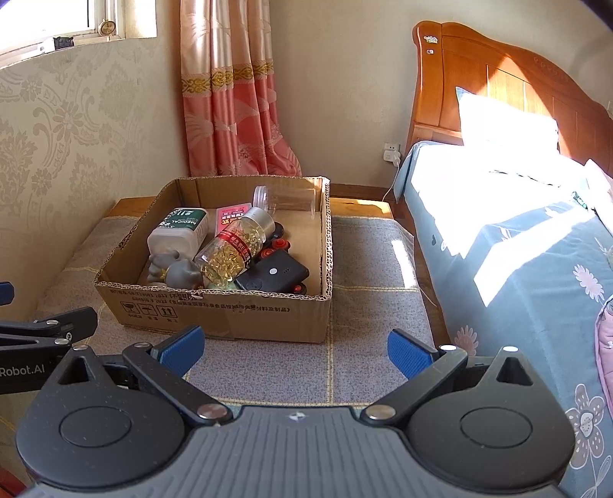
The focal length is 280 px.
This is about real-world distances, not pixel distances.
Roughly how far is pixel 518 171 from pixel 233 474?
4.859 ft

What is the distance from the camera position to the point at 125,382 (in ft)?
0.247

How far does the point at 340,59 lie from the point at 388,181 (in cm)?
72.7

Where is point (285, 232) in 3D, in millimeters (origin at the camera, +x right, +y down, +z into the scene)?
(-17, -46, 421)

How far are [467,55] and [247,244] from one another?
4.609 feet

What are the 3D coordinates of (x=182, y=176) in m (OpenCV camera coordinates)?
(-0.391, -0.299, 0.893)

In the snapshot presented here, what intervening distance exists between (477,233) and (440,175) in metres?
0.356

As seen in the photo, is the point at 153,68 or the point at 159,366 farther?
the point at 153,68

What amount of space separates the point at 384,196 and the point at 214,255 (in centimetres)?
140.4

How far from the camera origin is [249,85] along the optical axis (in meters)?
0.862

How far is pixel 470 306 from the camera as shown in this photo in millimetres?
675

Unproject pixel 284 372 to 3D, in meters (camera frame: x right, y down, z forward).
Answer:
(-0.013, 0.110, 0.274)

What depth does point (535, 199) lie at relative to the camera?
32.13 inches

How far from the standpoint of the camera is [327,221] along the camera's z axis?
33.5 cm

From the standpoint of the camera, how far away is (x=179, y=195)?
1.460 feet

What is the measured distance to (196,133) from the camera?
82.0cm

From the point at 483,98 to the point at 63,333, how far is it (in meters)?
1.534

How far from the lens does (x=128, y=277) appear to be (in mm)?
317

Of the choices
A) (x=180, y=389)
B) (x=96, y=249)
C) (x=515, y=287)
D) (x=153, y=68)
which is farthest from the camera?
(x=153, y=68)

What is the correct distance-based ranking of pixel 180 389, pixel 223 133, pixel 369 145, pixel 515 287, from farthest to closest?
pixel 369 145 → pixel 223 133 → pixel 515 287 → pixel 180 389

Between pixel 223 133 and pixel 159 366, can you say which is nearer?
pixel 159 366

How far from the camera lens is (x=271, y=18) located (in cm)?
94.7
